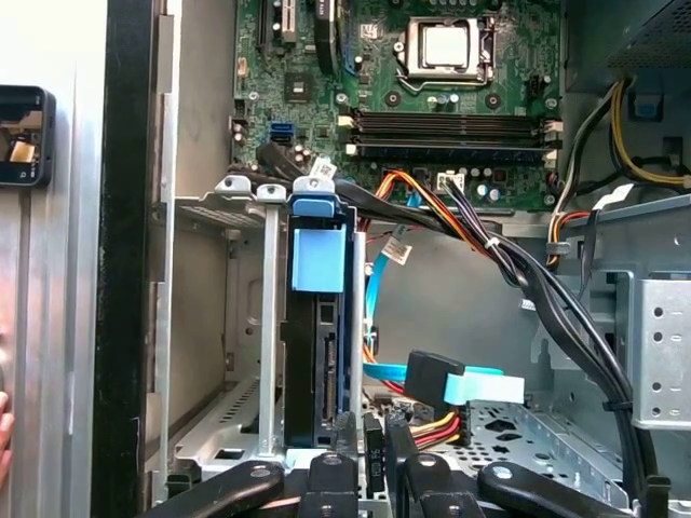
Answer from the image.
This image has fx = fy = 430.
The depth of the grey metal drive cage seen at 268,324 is 0.181 m.
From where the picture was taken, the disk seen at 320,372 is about 0.183 m away.
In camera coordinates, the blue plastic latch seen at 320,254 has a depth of 0.179 m.
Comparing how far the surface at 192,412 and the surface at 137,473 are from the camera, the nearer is the surface at 137,473.
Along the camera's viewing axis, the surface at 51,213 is 0.340 m out.
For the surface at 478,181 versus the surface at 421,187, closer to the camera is the surface at 421,187.
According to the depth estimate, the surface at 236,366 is 0.331 m from the camera.
